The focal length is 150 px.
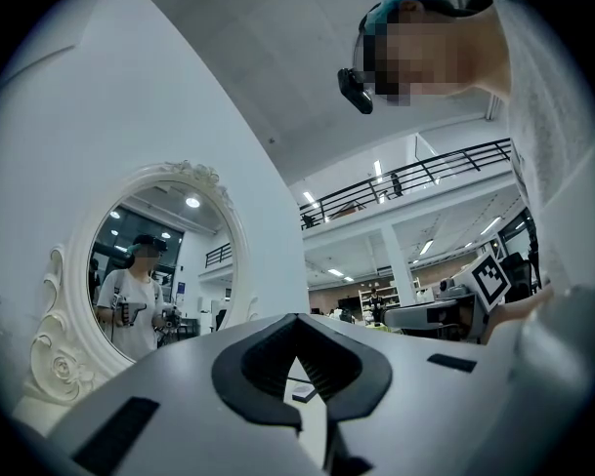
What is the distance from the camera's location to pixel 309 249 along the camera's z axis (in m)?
3.401

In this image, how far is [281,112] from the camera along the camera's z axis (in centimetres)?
326.3

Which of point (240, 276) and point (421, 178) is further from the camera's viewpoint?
point (421, 178)

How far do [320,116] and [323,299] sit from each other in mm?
6941

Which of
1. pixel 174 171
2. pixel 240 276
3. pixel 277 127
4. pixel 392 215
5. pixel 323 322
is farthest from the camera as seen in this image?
pixel 277 127

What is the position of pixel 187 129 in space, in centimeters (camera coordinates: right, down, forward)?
(-44.7, -44.9, 43.3)

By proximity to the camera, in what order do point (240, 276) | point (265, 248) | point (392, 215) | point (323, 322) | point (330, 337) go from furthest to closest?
point (392, 215)
point (265, 248)
point (240, 276)
point (323, 322)
point (330, 337)

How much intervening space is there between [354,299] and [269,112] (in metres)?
7.310

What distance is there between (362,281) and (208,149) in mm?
6681

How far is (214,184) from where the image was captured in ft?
1.613

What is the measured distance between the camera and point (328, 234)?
10.658 feet

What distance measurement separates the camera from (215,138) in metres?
0.566

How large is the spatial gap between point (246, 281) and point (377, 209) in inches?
118.96

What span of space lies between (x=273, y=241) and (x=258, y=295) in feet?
1.038

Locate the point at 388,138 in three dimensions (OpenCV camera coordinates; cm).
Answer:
(267.9, -292.7, 347.8)

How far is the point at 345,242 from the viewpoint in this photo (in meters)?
3.229

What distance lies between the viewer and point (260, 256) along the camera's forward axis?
0.637 m

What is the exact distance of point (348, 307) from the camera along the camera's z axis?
5.792 metres

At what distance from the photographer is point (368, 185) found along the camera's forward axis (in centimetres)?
337.0

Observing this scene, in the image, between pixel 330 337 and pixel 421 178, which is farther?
pixel 421 178

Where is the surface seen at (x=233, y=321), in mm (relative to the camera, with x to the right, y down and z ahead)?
(-211, 279, 428)

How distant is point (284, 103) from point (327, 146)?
1.718 metres

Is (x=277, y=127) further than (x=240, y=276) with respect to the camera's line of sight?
Yes
